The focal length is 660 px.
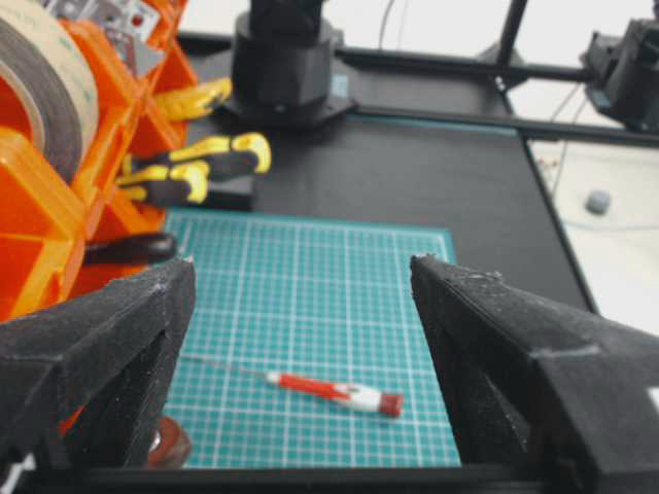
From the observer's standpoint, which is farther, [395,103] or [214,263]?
[395,103]

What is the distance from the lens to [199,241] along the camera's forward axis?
2.101 feet

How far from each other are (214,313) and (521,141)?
546mm

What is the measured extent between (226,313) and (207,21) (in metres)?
2.282

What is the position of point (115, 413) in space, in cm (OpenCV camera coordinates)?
(-3.8, 3.3, 12.5)

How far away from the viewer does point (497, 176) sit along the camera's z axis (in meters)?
0.818

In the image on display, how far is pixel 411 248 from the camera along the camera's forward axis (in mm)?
671

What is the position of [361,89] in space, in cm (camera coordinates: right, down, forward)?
(6.8, -23.6, 100.2)

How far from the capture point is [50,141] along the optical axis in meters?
0.271

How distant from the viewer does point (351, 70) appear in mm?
996

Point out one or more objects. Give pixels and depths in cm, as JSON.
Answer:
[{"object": "orange rack", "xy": [31, 206], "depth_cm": 24.2}, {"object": "red screwdriver", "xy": [335, 391], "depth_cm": 50.9}]

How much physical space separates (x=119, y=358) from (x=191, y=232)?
0.554m

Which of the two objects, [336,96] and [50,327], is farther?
[336,96]

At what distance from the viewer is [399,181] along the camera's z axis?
78.4 cm

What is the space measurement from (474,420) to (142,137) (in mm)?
388

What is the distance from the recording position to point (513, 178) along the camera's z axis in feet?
2.686

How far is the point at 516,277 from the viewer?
677 mm

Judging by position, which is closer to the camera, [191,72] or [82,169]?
[82,169]
